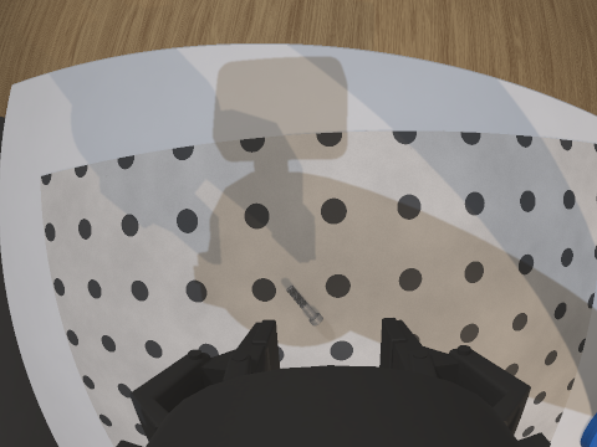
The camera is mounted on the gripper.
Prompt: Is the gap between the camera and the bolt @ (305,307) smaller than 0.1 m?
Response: No.

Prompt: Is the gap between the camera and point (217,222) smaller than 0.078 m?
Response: No.

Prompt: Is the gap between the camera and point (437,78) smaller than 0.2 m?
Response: Yes.

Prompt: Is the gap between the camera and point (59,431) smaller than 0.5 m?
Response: Yes.

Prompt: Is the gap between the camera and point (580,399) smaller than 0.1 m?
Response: No.

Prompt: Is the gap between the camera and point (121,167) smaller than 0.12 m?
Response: No.

